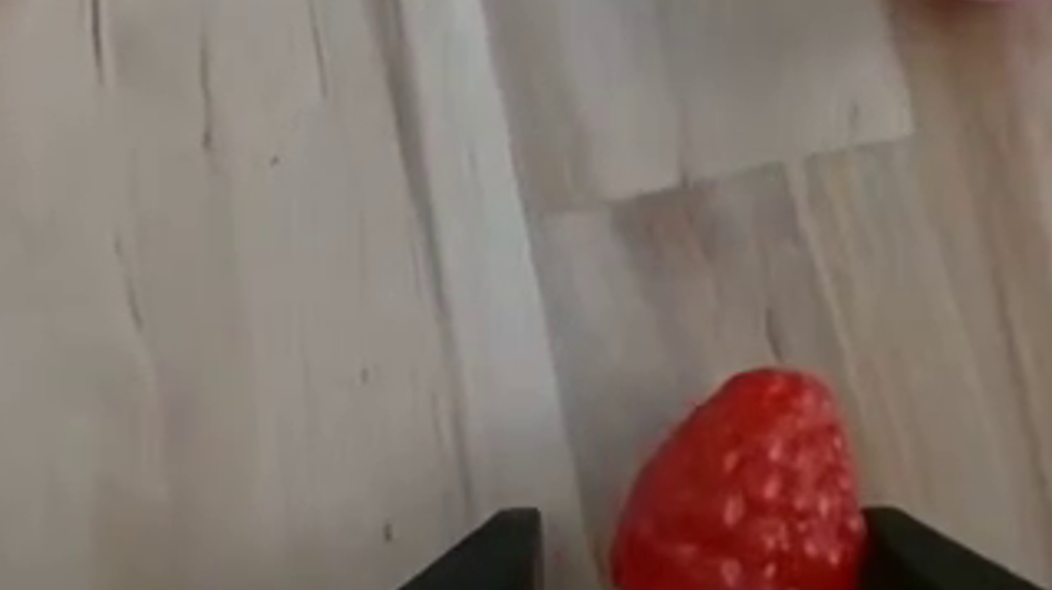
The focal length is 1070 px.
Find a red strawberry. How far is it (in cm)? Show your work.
Position in the image: (740, 542)
Edge pixels: (639, 481), (866, 538)
Span in pixels = √((866 - 639)² + (538 - 481)²) = 234 px
Actual span ≈ 2.2 cm
Depth = focal length × actual span / span in pixels = 1070 × 2.2 / 234 = 10.1 cm
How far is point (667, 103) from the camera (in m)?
0.120
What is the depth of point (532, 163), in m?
0.121
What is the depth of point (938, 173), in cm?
11.7
